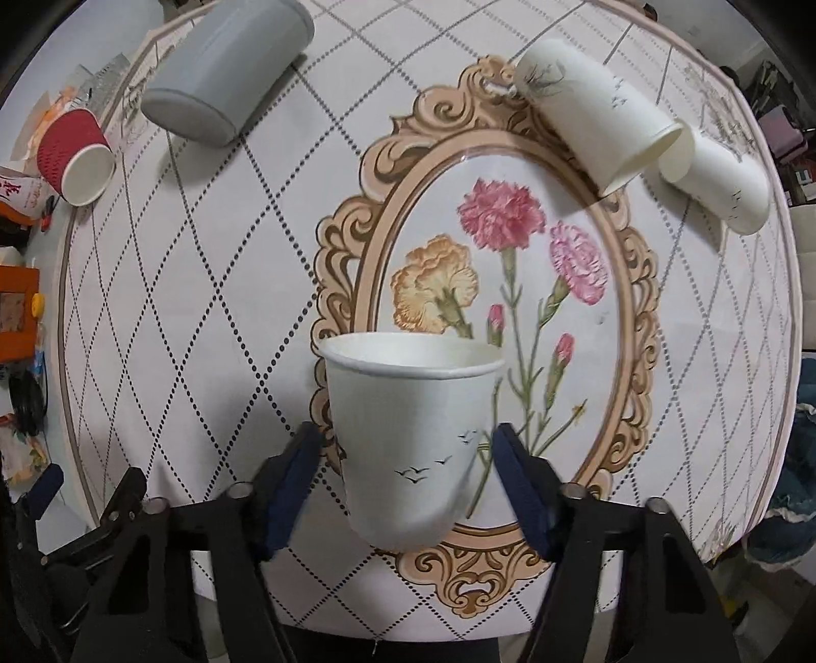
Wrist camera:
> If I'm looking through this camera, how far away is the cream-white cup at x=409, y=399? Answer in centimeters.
8.8 centimeters.
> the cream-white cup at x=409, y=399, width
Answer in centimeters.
5.0 centimeters.
